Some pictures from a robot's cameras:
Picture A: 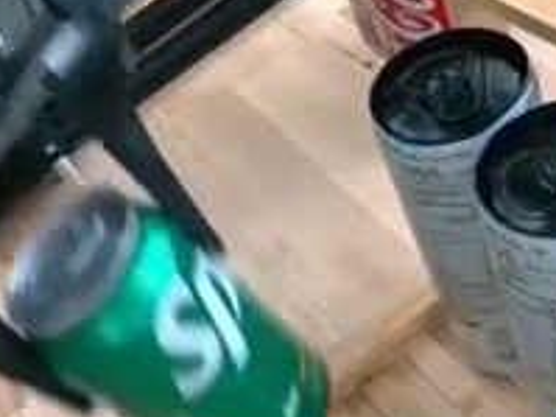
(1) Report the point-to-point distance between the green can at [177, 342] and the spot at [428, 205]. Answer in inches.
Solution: 4.3 inches
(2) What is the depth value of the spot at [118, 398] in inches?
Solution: 11.4 inches
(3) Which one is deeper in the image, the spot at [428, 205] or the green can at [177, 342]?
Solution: the spot at [428, 205]
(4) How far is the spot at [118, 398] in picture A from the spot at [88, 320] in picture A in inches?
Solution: 1.3 inches
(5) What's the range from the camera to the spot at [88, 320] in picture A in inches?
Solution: 10.7 inches
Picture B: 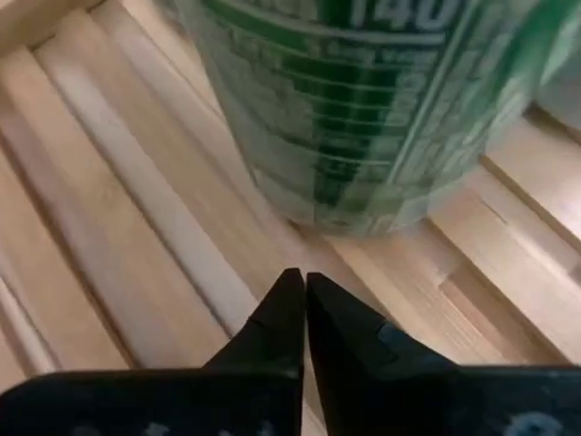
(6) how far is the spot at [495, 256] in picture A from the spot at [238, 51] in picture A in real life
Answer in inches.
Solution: 15.8 inches
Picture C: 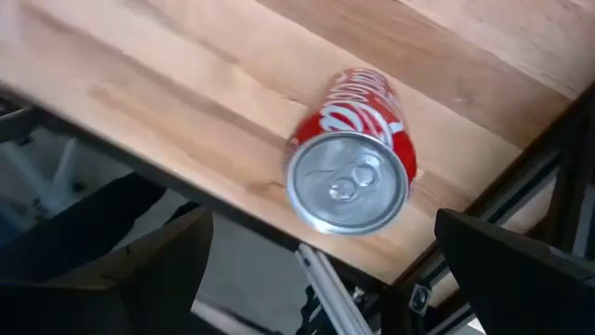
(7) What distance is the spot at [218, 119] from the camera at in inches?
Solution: 10.4 inches
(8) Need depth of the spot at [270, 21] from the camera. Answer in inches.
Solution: 8.6 inches
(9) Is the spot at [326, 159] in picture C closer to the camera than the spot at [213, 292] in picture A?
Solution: yes
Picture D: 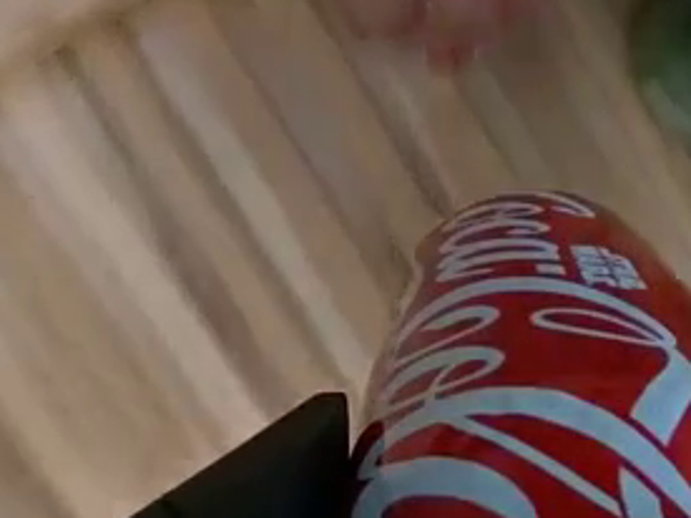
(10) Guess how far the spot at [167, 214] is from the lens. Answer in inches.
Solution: 10.8 inches
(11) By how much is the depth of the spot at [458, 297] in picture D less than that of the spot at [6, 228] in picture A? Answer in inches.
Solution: 20.4 inches
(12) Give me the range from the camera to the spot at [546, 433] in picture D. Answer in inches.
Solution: 2.9 inches
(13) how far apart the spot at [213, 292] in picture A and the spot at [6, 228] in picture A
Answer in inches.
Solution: 14.8 inches
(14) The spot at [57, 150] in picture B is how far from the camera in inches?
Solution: 5.3 inches
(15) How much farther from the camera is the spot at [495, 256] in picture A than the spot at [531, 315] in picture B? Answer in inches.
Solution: 7.4 inches
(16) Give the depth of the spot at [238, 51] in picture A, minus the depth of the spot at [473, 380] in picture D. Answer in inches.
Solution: 22.8 inches
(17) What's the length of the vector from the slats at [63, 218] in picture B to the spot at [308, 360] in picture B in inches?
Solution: 3.6 inches
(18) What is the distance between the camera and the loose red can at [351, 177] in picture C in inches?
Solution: 5.0 inches
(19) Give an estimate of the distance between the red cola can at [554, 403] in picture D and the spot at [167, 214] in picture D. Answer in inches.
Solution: 8.4 inches
